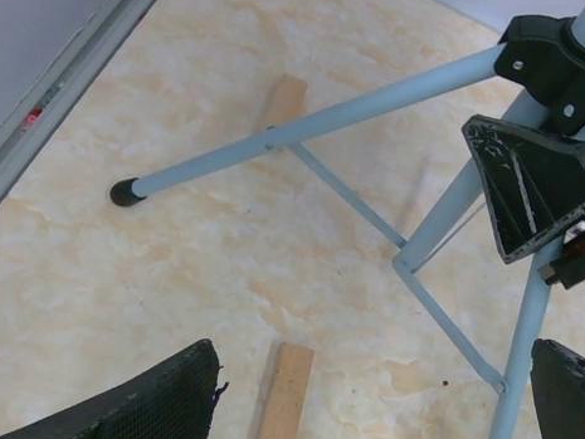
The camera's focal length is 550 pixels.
- Is the target, the grey-blue pole at 464,72, left or right of where the fingers are?
- Pretty sure it's right.
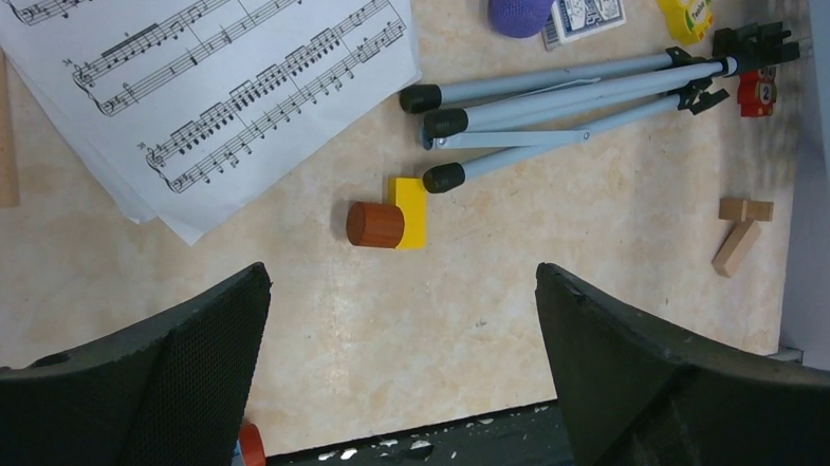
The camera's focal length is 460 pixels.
- Is the target, the sheet-music page, left or right of where the fingers are?
- Pretty sure it's left.
